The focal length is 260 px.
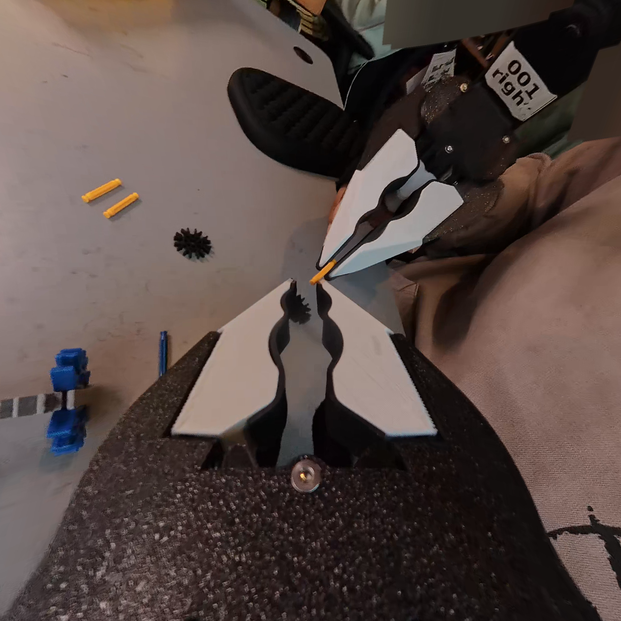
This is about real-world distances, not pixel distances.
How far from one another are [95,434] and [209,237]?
0.131 metres

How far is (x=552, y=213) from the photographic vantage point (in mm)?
251

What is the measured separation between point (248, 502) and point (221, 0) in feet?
1.819

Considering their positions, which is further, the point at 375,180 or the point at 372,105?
the point at 372,105

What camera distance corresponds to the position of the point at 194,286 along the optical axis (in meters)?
0.165

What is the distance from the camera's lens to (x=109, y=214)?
154 millimetres

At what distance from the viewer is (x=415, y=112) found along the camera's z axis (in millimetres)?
169

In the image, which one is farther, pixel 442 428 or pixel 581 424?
pixel 581 424

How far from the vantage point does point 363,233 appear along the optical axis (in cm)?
28.2

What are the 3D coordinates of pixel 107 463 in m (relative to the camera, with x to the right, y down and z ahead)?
(-0.045, 0.034, 0.057)

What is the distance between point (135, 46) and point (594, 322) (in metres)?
0.415

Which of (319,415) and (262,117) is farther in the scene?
(262,117)

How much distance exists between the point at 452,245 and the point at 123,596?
1.089 ft

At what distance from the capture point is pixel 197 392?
7.4cm

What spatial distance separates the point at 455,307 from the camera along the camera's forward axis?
0.849 feet

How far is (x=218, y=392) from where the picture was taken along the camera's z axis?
0.241 ft

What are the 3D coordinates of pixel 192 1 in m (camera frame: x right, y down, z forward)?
(-0.141, -0.368, 0.311)
